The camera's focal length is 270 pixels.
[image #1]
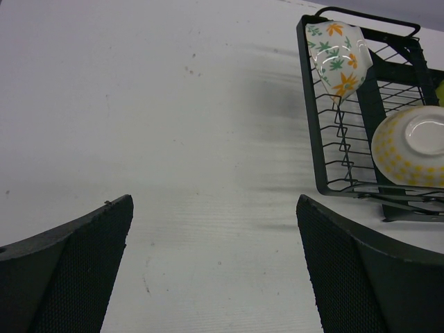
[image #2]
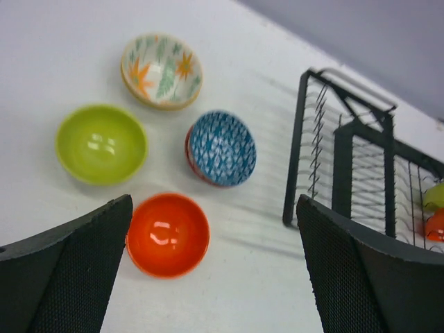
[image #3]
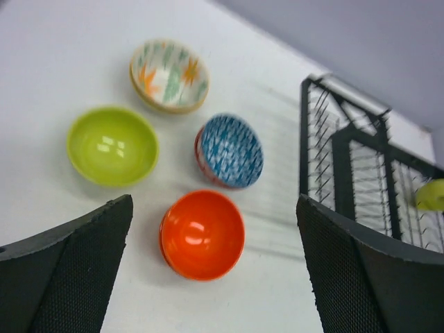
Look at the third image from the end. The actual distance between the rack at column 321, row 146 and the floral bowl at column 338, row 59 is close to 0.110 m.
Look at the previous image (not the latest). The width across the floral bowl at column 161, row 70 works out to 0.121 m.
